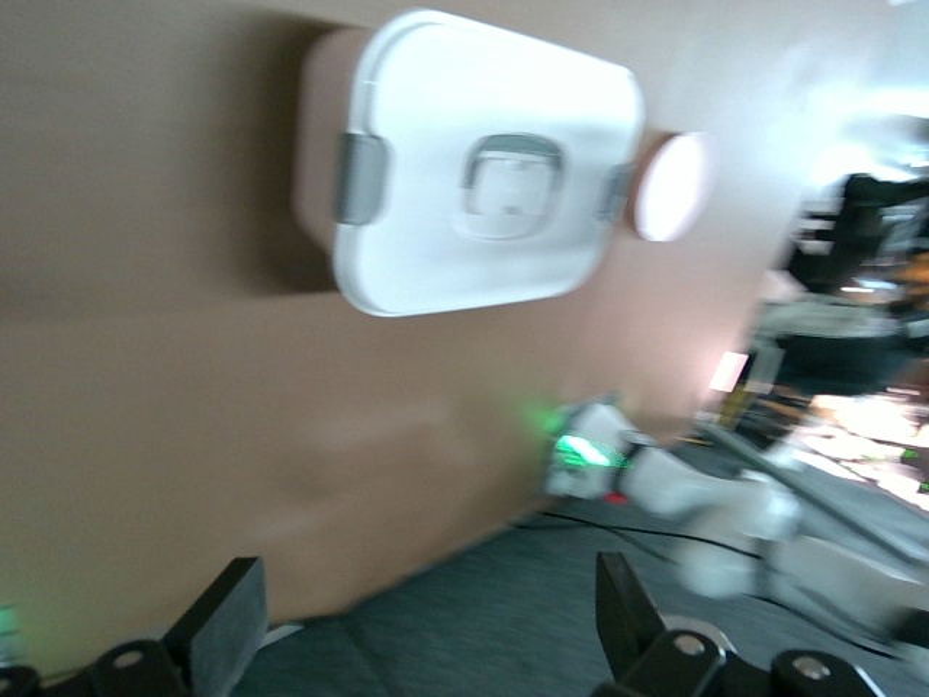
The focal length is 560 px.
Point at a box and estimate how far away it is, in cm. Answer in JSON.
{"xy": [434, 247], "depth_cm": 48.8}
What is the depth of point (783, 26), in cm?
96.6
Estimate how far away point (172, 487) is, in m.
0.606
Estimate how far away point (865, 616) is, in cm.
69.6
